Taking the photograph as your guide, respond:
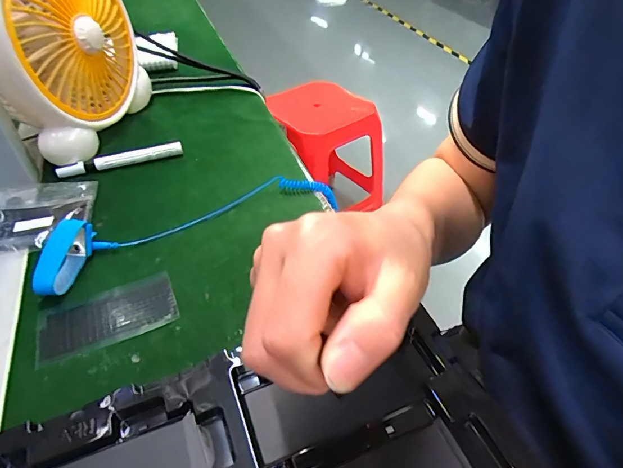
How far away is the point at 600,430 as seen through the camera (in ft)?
0.718

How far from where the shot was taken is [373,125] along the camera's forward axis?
4.141 feet

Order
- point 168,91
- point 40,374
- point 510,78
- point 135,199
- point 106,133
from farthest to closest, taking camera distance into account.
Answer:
point 168,91 → point 106,133 → point 135,199 → point 40,374 → point 510,78

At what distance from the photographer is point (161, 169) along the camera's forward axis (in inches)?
19.94

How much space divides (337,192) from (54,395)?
1447mm

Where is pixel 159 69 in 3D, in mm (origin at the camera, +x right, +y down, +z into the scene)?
(-260, -281, 714)

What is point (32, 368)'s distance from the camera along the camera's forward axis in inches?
12.43

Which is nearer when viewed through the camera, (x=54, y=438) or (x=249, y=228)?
(x=54, y=438)

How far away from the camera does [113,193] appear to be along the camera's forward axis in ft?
1.489

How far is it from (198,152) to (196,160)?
0.014 meters

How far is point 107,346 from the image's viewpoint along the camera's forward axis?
0.326m

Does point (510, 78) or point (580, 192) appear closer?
point (580, 192)

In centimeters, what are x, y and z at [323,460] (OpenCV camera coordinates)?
(0.6, 12.0, 22.1)

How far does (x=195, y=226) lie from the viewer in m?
0.423

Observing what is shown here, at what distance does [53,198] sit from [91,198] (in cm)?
3.9

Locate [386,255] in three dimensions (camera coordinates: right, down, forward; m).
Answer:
(0.031, 0.009, 0.174)

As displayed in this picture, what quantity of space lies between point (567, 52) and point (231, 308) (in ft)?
0.936

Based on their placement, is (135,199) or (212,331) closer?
(212,331)

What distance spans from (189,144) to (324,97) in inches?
31.23

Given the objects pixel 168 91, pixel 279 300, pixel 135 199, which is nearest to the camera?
pixel 279 300

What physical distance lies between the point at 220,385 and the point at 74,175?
0.360 meters

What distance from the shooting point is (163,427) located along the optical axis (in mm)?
237

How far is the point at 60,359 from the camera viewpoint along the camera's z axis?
321 millimetres
